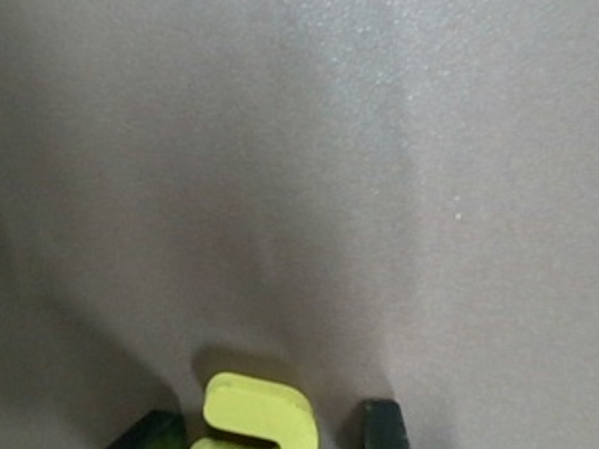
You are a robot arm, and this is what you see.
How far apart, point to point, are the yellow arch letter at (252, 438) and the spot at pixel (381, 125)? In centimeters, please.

about 6.8 cm

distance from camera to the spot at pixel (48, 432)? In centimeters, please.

about 15.3 cm

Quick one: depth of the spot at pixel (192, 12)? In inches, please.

about 5.5 in

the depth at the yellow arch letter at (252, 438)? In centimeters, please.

about 15.5 cm

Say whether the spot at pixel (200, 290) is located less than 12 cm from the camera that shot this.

nope

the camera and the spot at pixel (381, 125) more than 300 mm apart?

nope

